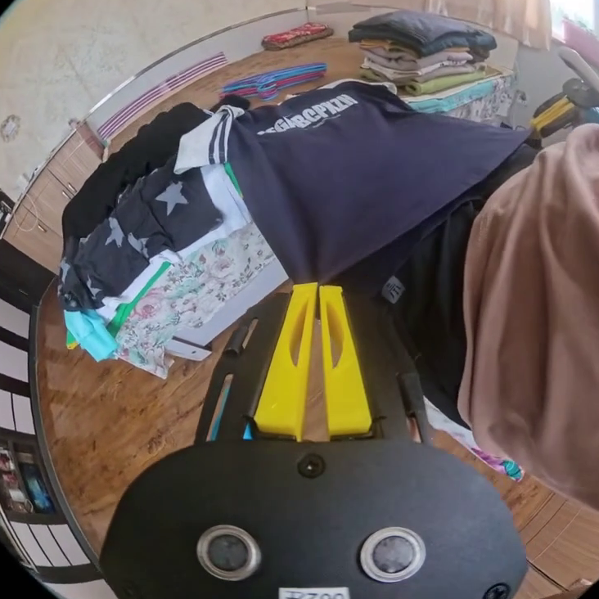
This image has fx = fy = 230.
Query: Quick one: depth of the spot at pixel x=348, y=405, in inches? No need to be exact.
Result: Around 3 in.
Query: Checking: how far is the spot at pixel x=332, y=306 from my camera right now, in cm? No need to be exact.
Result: That's 10 cm.
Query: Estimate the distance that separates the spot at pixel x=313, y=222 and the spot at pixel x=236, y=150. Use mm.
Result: I'd say 287 mm.
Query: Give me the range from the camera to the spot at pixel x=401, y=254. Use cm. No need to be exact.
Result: It's 22 cm away.
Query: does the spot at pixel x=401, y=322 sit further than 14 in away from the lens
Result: No.
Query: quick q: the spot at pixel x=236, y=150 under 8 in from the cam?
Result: No.
